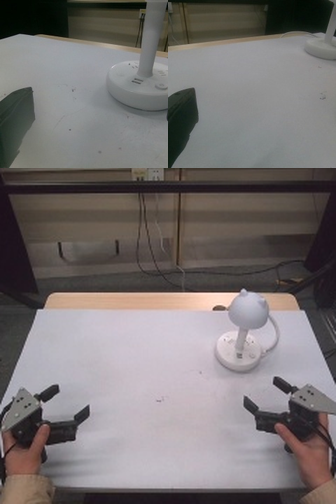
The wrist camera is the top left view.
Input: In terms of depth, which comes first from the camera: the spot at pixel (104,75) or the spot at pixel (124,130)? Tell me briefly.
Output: The spot at pixel (124,130).
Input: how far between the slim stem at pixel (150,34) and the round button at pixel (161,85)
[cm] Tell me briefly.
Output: Roughly 6.9 cm in a straight line.
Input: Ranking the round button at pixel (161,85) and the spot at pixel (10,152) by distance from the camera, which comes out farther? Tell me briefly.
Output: the round button at pixel (161,85)
